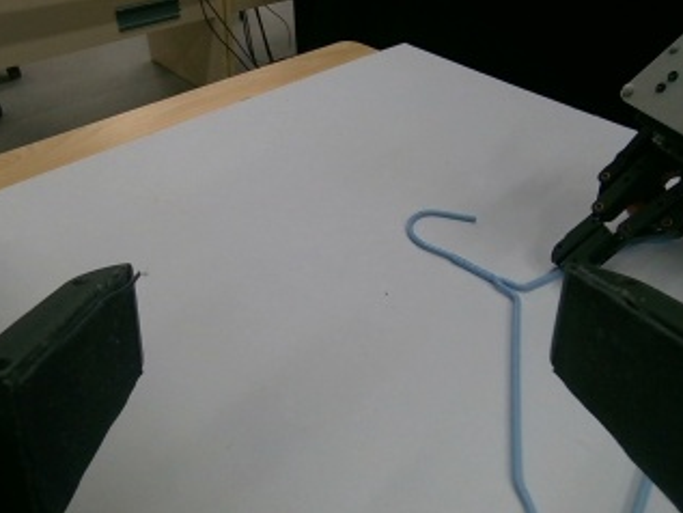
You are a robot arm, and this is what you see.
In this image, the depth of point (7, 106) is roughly 1556mm.
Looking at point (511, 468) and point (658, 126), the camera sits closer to point (511, 468).
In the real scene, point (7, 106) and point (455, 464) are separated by 1925mm, point to point.
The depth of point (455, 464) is 244mm.
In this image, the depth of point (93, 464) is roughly 221mm.
